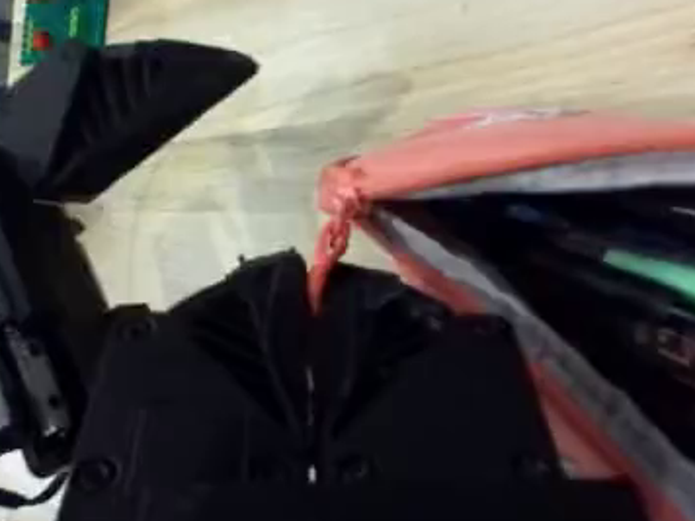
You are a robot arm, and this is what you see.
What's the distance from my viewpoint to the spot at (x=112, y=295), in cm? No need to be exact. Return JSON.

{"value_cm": 51}

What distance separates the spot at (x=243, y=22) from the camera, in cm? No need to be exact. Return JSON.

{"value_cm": 41}

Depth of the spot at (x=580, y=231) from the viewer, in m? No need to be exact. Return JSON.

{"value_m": 0.23}

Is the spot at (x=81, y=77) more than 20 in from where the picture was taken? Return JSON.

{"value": false}

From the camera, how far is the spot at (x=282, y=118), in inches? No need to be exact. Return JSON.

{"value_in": 15}

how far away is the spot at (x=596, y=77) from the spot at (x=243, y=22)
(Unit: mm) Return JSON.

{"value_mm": 227}

